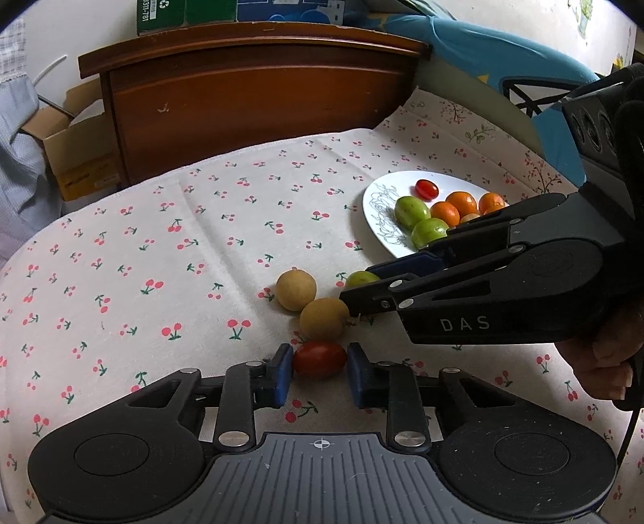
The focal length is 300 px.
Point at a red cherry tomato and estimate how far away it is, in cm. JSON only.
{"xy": [320, 358], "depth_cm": 15.1}
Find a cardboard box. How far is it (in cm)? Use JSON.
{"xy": [77, 157], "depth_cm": 33.5}
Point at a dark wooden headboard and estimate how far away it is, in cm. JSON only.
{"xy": [258, 93], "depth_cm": 32.4}
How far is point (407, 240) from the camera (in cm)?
24.1
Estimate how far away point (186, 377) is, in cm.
9.0
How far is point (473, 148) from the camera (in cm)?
35.5
